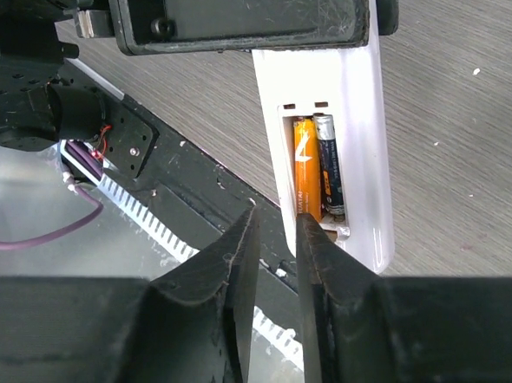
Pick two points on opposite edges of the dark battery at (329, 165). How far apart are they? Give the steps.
Real span ≈ 4.1 cm
Edge pixels: (323, 115), (335, 215)
Span in the image = sqrt((335 - 323)^2 + (215 - 115)^2) = 101 px
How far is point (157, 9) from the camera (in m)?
0.134
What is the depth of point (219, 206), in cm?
40.4
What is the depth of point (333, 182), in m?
0.147
